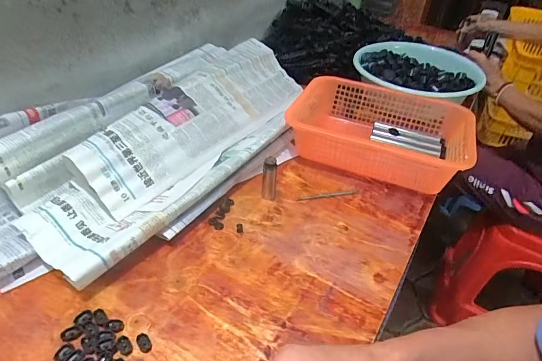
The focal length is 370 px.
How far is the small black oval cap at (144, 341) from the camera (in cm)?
43.4
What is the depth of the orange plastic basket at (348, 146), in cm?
75.1
